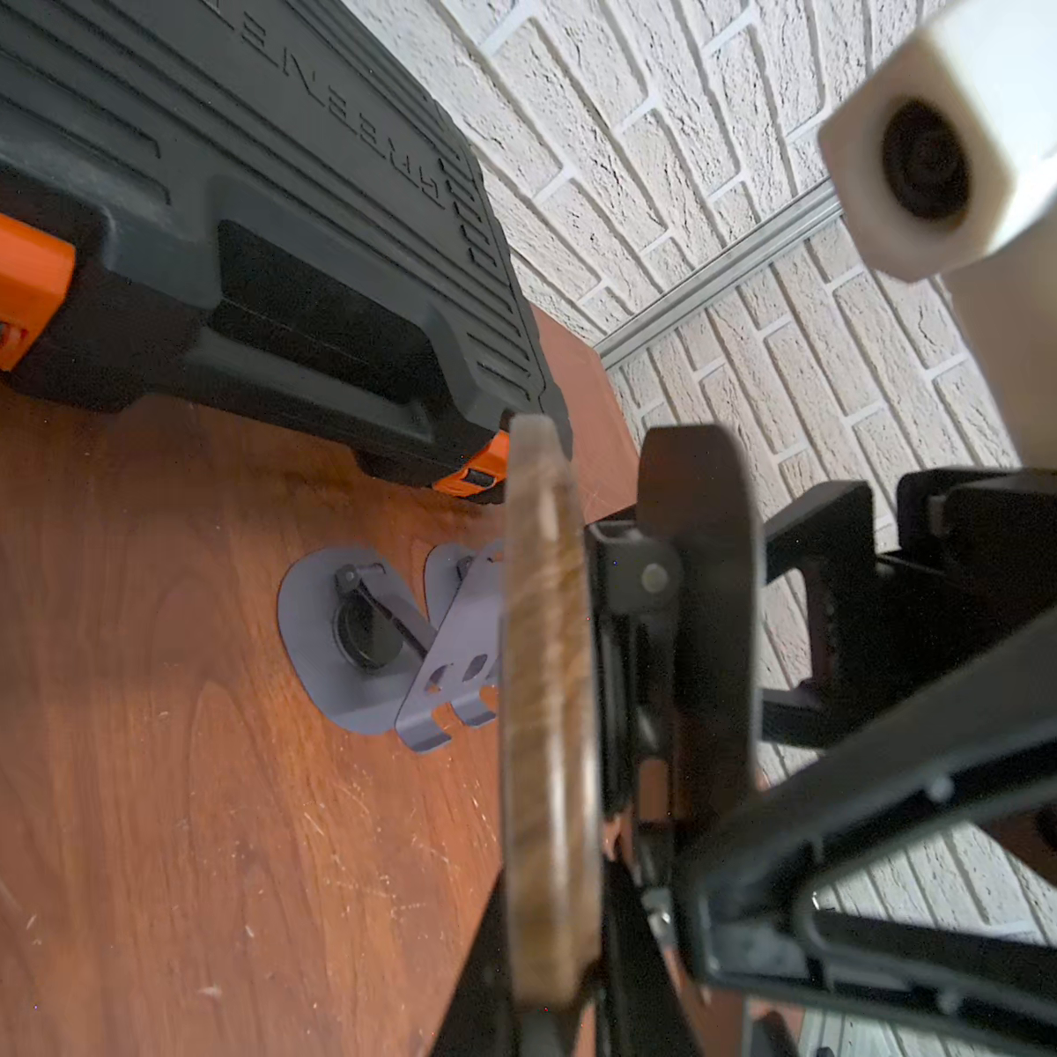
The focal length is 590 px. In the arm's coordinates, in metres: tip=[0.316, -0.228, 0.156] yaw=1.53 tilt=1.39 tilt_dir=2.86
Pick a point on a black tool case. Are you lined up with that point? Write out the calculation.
Black tool case: at (247, 170)
Where the gripper would land if lowered straight down: (121, 1008)
Gap right in the image ~ -0.105 m (measured parallel to the ground, though from here the point appears right of the landing spot)
Gap up in the image ~ 0.210 m
Image right, in the arm's axes = (cos(yaw), sin(yaw)) = (cos(1.53), sin(1.53)) = (0.041, 0.999)
Image up, in the arm's axes = (-sin(yaw), cos(yaw)) = (-0.999, 0.041)
Move = gap right * image right + gap up * image up = -0.105 * (0.041, 0.999) + 0.210 * (-0.999, 0.041) = (-0.214, -0.096) m
Target = tip + move = (0.316, -0.228) + (-0.214, -0.096) = (0.102, -0.324) m
Length of the move = sqrt((-0.214)**2 + (-0.096)**2) = 0.235 m
Lined up (within 0.02 m)? 0.235 >= 0.02, so no
